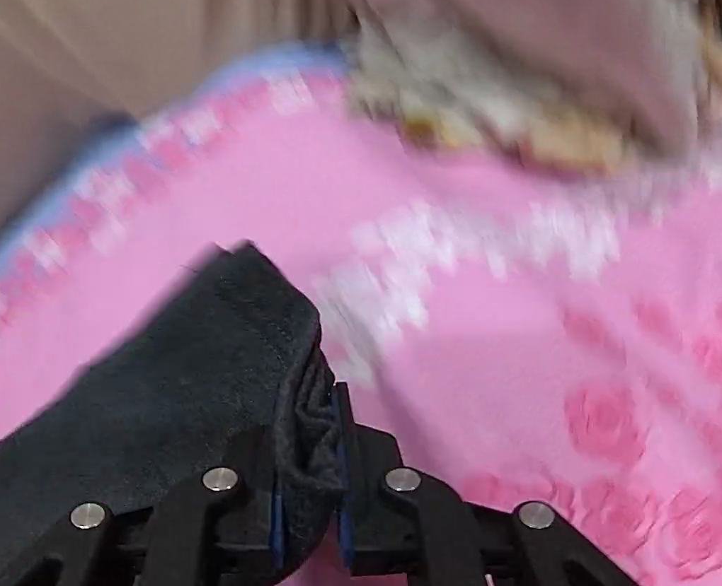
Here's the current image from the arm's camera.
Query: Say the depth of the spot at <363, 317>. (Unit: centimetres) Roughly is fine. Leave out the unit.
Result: 18
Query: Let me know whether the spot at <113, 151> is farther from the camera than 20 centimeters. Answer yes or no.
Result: Yes.
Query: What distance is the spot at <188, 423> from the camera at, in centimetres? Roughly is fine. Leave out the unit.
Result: 14
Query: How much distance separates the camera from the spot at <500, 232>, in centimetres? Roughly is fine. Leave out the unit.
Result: 22
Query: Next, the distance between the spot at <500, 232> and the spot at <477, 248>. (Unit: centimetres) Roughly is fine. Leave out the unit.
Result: 4
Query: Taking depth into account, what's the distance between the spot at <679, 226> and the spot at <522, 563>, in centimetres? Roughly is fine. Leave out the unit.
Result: 23
